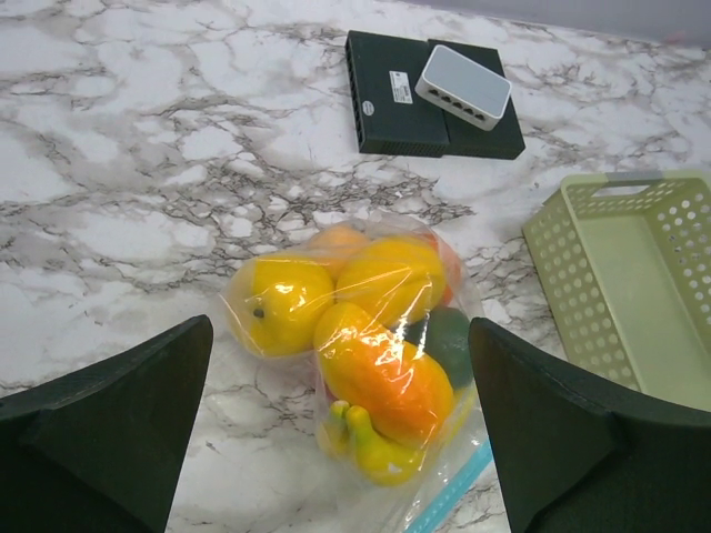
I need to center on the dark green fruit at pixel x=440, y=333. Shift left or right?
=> right
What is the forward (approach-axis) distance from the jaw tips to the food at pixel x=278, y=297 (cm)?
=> roughly 9 cm
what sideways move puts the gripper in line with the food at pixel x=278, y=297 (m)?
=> 0.05 m left
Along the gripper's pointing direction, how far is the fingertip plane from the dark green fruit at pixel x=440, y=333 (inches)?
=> roughly 3 in
